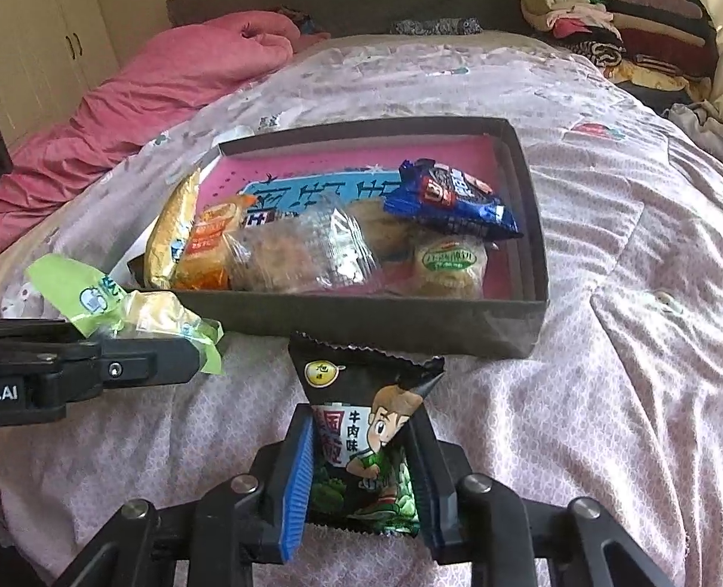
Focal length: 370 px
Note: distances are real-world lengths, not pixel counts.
Question: Checking: how far is the spot at pixel x=267, y=63 from the spot at pixel x=330, y=529? Answer in a sentence.
Answer: From the spot at pixel x=267, y=63 to the spot at pixel x=330, y=529 it is 104.8 cm.

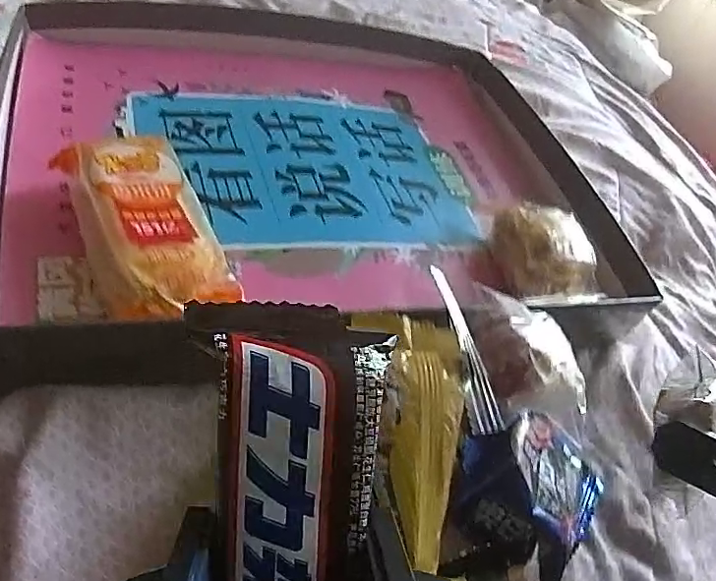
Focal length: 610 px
Question: Checking: how far is the spot at pixel x=320, y=535 from the spot at pixel x=686, y=507? Answer in a sentence.
Answer: From the spot at pixel x=320, y=535 to the spot at pixel x=686, y=507 it is 23.6 cm.

